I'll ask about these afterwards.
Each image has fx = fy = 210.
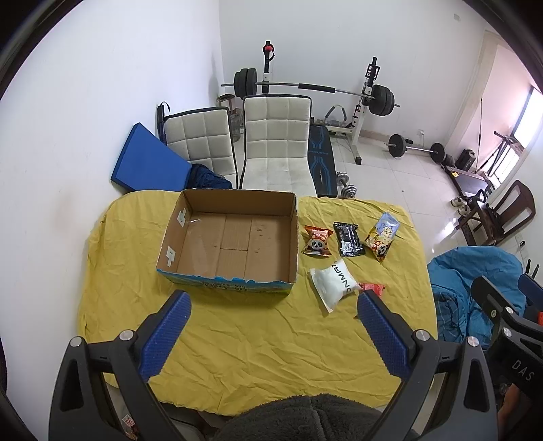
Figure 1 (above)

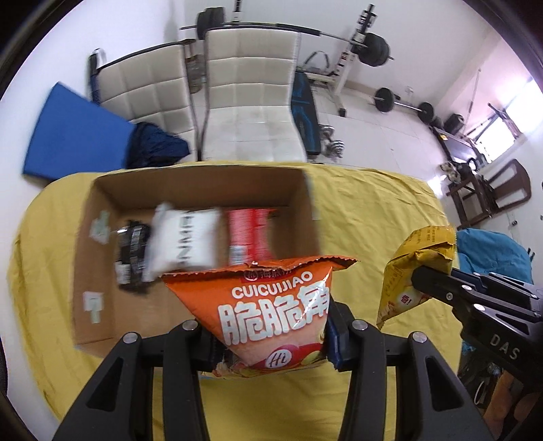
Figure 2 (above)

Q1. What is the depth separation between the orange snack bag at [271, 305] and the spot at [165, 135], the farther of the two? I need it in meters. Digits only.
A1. 0.629

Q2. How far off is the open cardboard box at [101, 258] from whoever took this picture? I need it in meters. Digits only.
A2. 0.254

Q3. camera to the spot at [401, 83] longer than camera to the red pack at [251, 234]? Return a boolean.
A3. True

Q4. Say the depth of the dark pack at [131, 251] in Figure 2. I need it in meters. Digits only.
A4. 0.273

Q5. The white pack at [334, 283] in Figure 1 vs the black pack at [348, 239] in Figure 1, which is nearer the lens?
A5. white pack

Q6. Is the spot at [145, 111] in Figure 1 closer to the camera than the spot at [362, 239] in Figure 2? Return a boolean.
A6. False

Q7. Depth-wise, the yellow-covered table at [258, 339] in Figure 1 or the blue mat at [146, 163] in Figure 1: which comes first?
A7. yellow-covered table

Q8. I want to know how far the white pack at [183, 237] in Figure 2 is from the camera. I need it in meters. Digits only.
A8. 0.275

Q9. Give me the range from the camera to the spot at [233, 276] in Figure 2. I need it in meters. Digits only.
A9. 0.082

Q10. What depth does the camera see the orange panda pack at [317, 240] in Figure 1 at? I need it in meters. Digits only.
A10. 0.572

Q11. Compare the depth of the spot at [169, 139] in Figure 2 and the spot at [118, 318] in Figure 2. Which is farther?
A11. spot at [169, 139] in Figure 2

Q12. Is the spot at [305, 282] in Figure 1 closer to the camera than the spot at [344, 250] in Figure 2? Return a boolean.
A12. False

